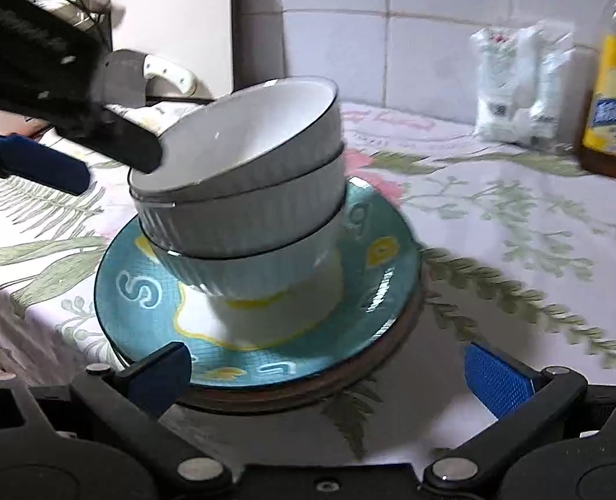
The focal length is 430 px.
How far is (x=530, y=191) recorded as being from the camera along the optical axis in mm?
378

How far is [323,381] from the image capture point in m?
0.190

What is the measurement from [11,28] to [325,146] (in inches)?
5.58

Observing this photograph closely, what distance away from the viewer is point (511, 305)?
0.273m

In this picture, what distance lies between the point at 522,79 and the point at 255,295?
1.260ft

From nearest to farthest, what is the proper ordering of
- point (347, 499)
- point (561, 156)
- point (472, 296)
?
point (347, 499), point (472, 296), point (561, 156)

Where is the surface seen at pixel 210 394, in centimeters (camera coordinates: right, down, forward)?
(-4.5, 6.6, 18.7)

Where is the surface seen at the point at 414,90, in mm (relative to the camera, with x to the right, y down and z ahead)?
(136, -206, 517)

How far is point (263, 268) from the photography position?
205 millimetres

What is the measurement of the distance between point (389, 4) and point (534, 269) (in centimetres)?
36.5

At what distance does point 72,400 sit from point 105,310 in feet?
0.533

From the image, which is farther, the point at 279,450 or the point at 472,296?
the point at 472,296

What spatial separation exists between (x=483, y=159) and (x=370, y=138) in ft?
0.426

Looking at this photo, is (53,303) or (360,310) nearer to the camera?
(360,310)

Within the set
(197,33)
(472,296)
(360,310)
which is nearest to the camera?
(360,310)

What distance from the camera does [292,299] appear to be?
24.7 centimetres

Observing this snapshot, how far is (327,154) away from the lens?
0.197 metres

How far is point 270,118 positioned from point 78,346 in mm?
209

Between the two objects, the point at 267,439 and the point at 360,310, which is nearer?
the point at 267,439

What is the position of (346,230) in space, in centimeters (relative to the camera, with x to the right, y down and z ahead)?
(2.7, -1.3, 30.0)

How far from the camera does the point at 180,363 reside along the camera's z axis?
0.122m

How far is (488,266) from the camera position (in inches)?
11.99

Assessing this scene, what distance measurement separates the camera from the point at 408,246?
0.256 metres
